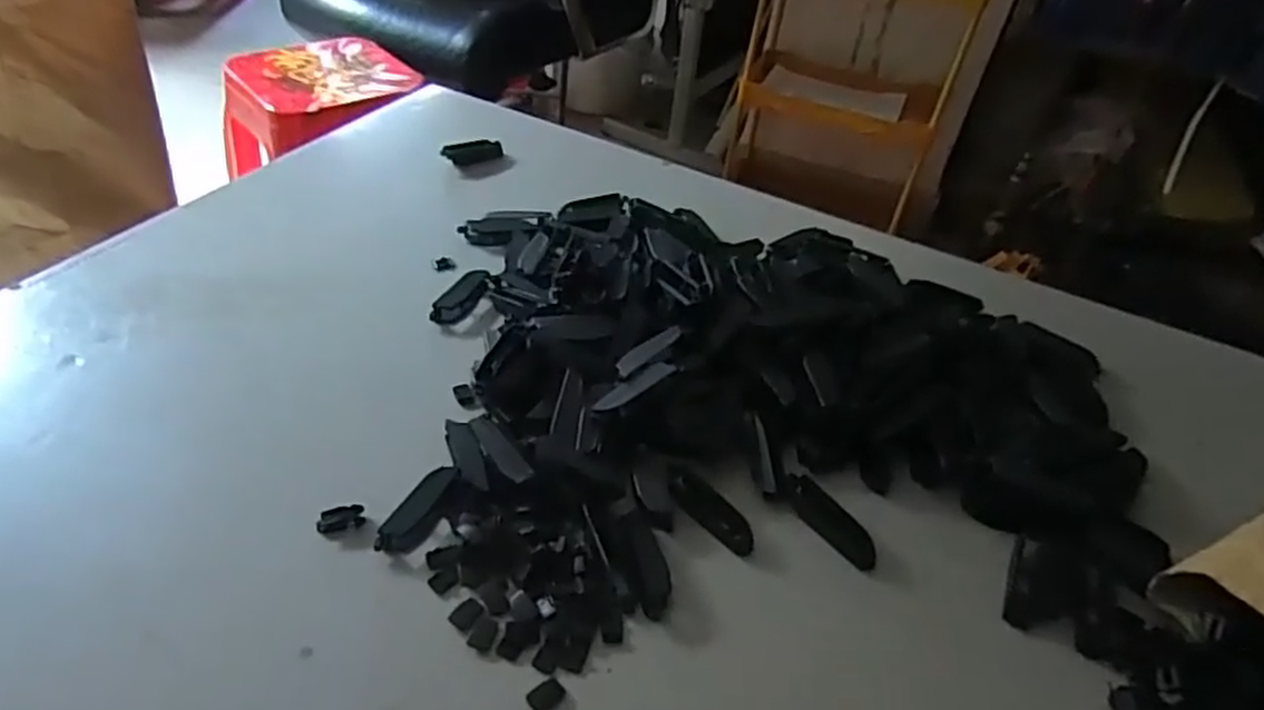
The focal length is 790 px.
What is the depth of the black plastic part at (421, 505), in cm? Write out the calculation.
Opposite edges: (455, 467), (379, 551)
Actual span ≈ 7.2 cm
Span in the image = √((455 - 379)² + (551 - 467)²) = 113 px
Depth = focal length · actual span / span in the image = 790 · 7.2 / 113 = 50.3 cm
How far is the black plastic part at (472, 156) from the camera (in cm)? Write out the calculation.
Opposite edges: (441, 155), (502, 144)
Actual span ≈ 6.8 cm
Span in the image = √((502 - 441)² + (155 - 144)²) = 62 px
Depth = focal length · actual span / span in the image = 790 · 6.8 / 62 = 86.6 cm
